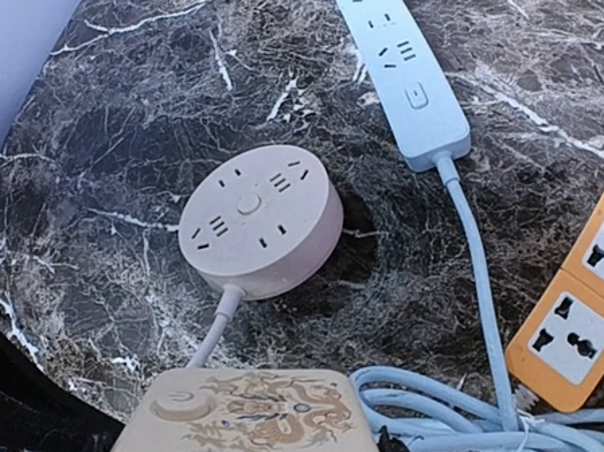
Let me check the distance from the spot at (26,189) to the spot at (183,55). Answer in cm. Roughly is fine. About 24 cm.
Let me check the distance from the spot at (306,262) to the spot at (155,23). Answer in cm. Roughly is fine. About 35 cm.
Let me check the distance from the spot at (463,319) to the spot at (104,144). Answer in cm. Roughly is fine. About 36 cm.
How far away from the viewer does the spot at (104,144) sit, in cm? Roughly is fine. It's 42 cm away.
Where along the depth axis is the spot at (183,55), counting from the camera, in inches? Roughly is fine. Looks like 16 in.
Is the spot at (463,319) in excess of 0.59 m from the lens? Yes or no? No
